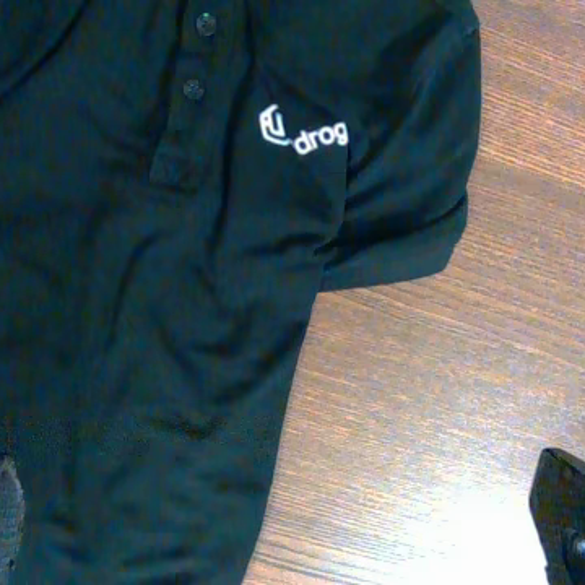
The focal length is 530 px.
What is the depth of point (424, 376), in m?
0.310
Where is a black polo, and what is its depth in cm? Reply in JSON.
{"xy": [169, 163], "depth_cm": 28.0}
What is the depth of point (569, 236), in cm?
31.0
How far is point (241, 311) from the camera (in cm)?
29.7
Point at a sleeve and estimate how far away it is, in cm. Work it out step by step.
Location: (403, 225)
Edge pixels: (363, 143), (471, 166)
Size in pixels = sqrt((471 - 363)**2 + (166 - 143)**2) = 110 px
Actual size ~ 6.3 cm
Depth = focal length * actual size / size in pixels = 530 * 6.3 / 110 = 30.4 cm
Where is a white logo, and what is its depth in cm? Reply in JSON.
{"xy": [332, 135], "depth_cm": 28.1}
